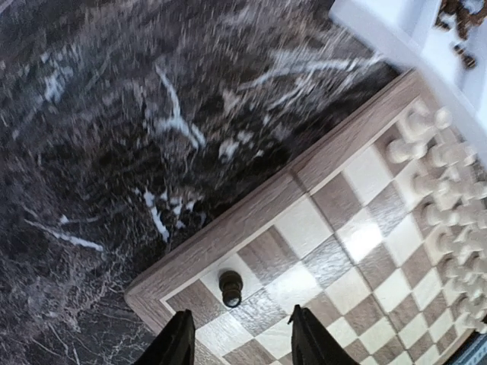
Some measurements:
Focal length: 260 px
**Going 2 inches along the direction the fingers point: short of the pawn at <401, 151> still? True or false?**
True

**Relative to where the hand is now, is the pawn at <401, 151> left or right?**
Right

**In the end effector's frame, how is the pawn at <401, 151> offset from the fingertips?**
Right by 4.4 inches, up by 1.7 inches and forward by 3.5 inches

